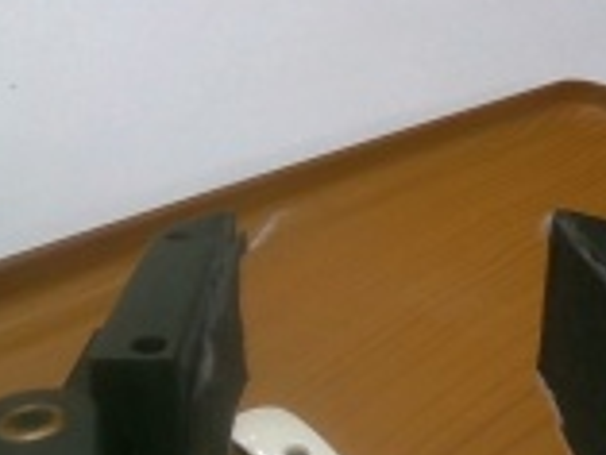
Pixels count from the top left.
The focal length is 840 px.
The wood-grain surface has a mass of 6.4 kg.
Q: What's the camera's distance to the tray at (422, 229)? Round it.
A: 0.27 metres.
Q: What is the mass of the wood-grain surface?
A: 6.4 kg
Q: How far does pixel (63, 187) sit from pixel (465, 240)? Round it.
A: 0.13 metres.
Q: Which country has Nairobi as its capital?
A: Kenya
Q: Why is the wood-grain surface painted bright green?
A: It isn't green; the wood-grain surface is brown.
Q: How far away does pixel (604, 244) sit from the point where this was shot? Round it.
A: 0.09 metres.
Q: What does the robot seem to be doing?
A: Reaching to pick up a small object
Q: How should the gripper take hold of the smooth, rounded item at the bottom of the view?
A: Centre it between the jaws and close them gently so it doesn't slip.
